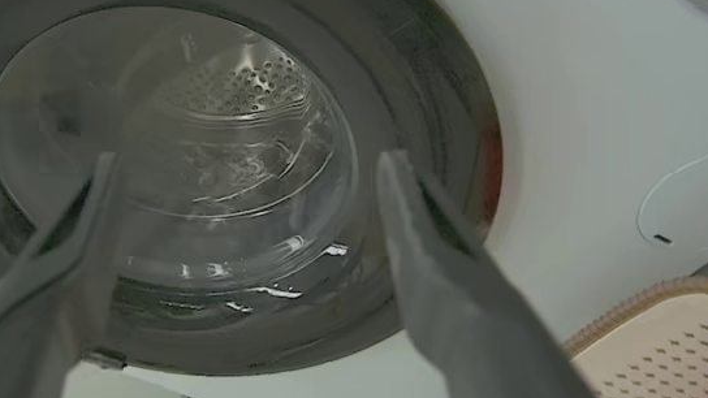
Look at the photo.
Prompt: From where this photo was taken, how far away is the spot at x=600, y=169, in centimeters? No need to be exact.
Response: 53 cm

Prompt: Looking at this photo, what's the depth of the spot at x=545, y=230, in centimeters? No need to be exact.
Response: 58 cm

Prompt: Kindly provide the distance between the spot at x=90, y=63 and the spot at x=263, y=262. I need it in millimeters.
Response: 252 mm

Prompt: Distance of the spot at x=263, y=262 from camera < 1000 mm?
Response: yes

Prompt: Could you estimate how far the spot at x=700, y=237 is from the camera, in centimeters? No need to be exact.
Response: 59 cm

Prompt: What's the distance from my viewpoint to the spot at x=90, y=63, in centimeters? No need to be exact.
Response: 47 cm

